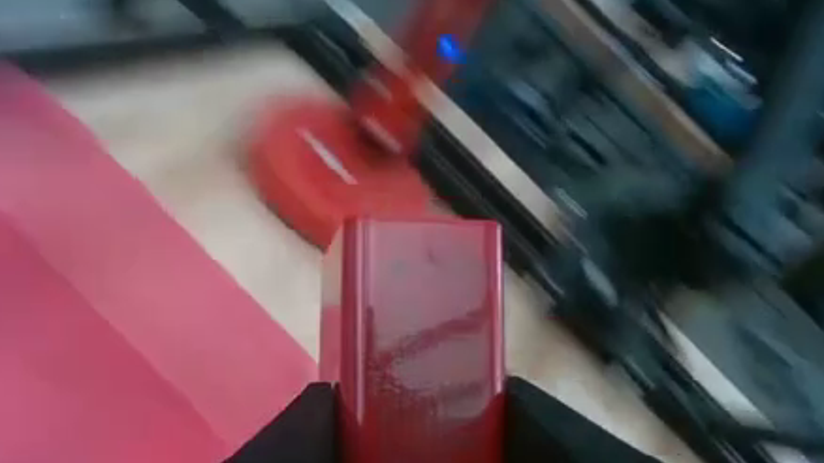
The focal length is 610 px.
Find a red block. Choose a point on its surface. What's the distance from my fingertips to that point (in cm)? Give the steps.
Where the fingertips would meet: at (422, 410), depth: about 11.0 cm
Red block: at (412, 271), depth: about 9.8 cm
Forward = object depth - fingertip depth = 9.8 - 11.0 = -1.2 cm
Right of the fingertips: about -0.2 cm
Down from the fingertips: about -2.4 cm
Distance = sqrt(forward^2 + right^2 + down^2) = sqrt((-1.2)^2 + (-0.2)^2 + (-2.4)^2) = 2.7 cm
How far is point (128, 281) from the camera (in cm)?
28.2
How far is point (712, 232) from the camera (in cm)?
44.6
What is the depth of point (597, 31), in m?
1.733
